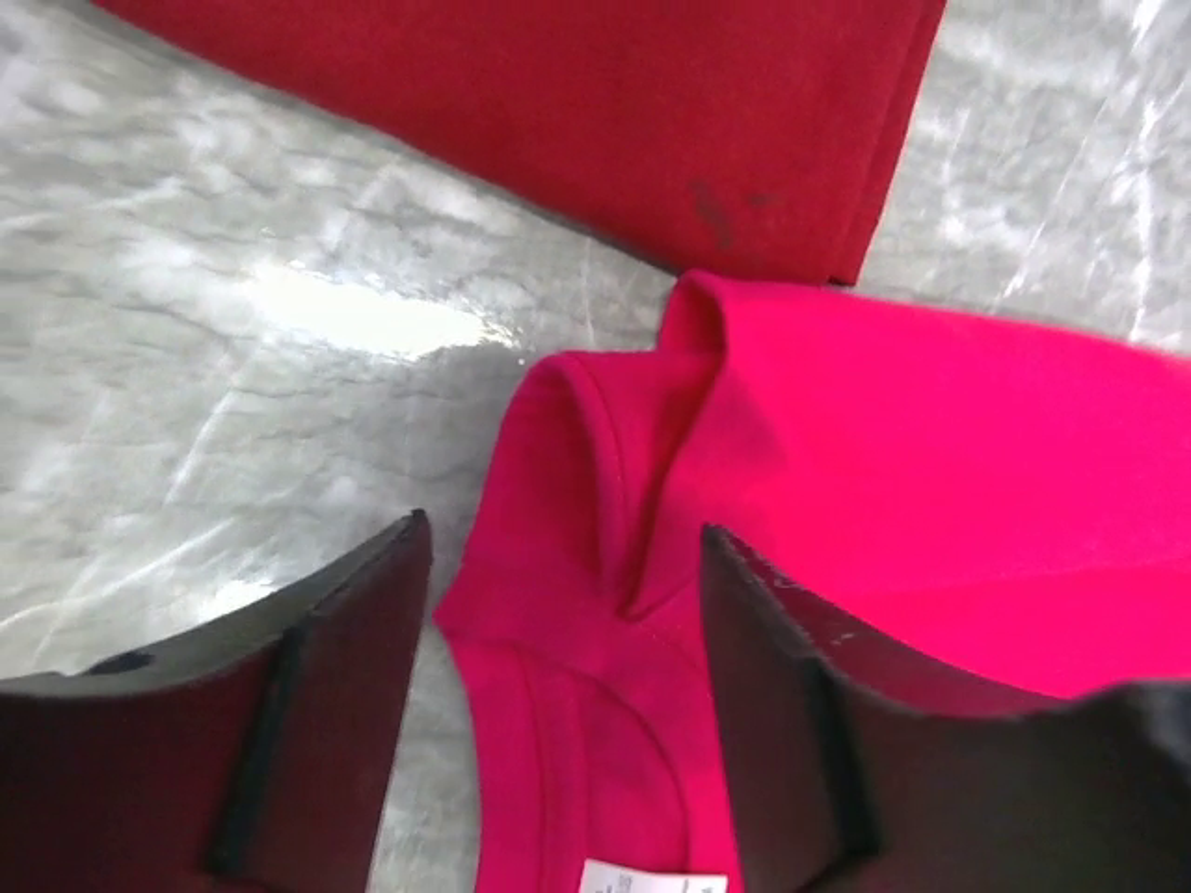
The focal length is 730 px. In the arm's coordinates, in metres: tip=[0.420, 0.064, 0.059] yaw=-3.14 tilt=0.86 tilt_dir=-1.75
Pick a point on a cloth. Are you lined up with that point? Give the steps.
Cloth: at (713, 134)
Going straight down, the gripper lands at: (544, 518)
Error right in the image ≈ 0.037 m
Error up in the image ≈ 0.092 m
Image right, in the arm's axes = (cos(yaw), sin(yaw)) = (cos(-3.14), sin(-3.14)) = (-1.000, -0.002)
Image up, in the arm's axes = (-sin(yaw), cos(yaw)) = (0.002, -1.000)
Move = error right · image right + error up · image up = 0.037 · (-1.000, -0.002) + 0.092 · (0.002, -1.000) = (-0.037, -0.092) m
New position = tip + move = (0.420, 0.064) + (-0.037, -0.092) = (0.383, -0.028) m
Length of the move = √((-0.037)² + (-0.092)²) = 0.099 m
Lined up (within 0.02 m)? 0.099 ≥ 0.02, so no
